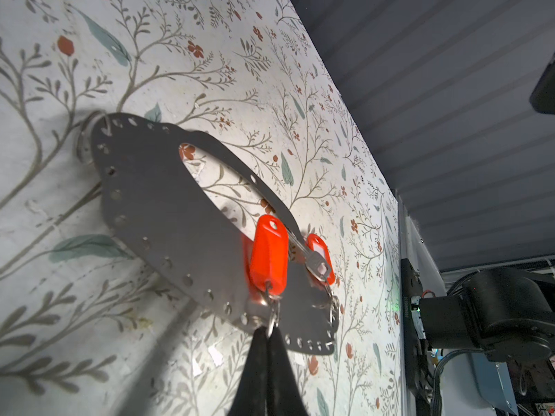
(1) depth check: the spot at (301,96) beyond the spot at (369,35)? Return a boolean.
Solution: False
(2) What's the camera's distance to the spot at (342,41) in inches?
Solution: 18.5 inches
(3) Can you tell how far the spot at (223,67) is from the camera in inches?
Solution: 8.0 inches
